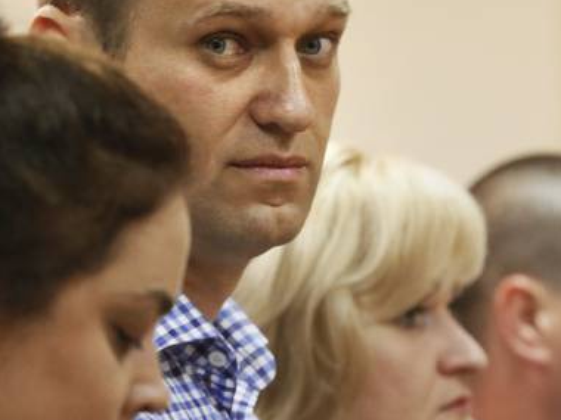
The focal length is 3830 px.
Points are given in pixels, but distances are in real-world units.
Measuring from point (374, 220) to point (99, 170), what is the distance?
2432 millimetres

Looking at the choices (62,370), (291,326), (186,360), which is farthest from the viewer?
(291,326)

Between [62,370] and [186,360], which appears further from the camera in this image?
[186,360]

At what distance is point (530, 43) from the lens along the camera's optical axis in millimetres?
9163

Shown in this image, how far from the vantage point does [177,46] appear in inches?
168

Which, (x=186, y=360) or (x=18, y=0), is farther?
(x=18, y=0)

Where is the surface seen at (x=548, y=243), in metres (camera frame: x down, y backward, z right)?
(0.06, -6.27, 0.44)

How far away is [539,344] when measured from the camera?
6.22m

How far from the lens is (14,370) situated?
3.01 metres

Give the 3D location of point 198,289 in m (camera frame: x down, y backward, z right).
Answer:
(0.09, -4.27, -0.09)

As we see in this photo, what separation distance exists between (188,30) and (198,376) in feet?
1.27

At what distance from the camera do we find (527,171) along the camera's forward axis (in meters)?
6.45

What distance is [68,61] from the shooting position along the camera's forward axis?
3072 millimetres

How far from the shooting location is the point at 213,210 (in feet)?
13.6

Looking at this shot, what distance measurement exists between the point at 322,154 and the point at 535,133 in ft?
16.0

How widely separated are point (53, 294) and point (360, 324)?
2410mm

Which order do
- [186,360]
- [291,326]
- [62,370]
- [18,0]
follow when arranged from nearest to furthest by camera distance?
1. [62,370]
2. [186,360]
3. [291,326]
4. [18,0]

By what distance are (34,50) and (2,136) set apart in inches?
6.6

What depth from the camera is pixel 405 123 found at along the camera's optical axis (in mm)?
8887

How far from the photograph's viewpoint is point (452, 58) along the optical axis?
899 cm

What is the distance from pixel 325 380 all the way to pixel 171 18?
122 centimetres

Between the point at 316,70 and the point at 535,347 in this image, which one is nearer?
the point at 316,70

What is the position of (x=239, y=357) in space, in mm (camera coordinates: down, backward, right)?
(165, -4296, -46)
